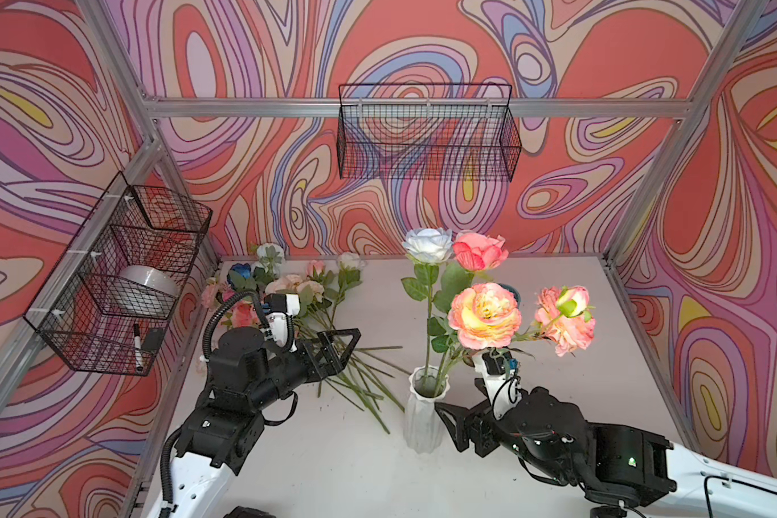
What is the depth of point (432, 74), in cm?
90.7
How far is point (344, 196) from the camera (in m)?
1.128
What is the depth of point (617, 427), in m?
0.495
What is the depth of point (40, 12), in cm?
67.6
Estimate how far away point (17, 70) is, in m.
0.626
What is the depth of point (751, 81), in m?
0.815
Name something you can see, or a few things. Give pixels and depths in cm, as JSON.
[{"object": "blue artificial rose", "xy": [244, 269], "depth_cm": 108.1}, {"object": "silver tape roll", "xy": [148, 278], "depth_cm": 74.4}]
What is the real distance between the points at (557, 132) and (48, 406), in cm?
115.9
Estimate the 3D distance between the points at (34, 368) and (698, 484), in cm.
91.2
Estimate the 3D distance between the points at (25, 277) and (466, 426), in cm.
70.0
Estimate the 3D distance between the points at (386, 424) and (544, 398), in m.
0.494
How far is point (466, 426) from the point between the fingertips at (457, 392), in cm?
9.7
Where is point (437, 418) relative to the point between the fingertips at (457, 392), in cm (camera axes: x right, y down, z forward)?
-2.3, 6.2, 7.4
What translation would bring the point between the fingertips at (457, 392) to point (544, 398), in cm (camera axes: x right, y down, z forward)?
7.3, -3.5, -18.4
